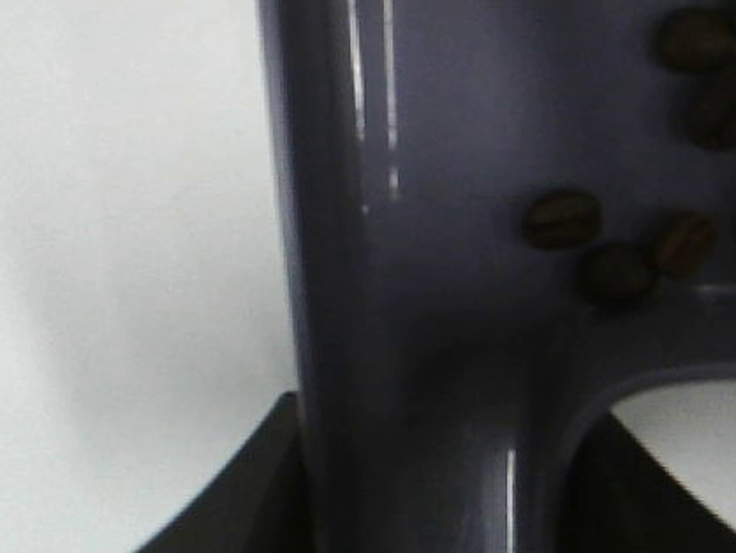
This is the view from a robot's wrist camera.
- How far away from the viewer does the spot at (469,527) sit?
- Maybe 0.135 m.
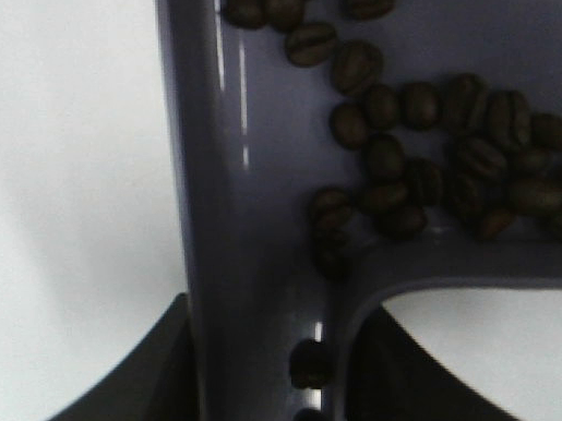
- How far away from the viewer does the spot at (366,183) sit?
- Maybe 0.118 m.
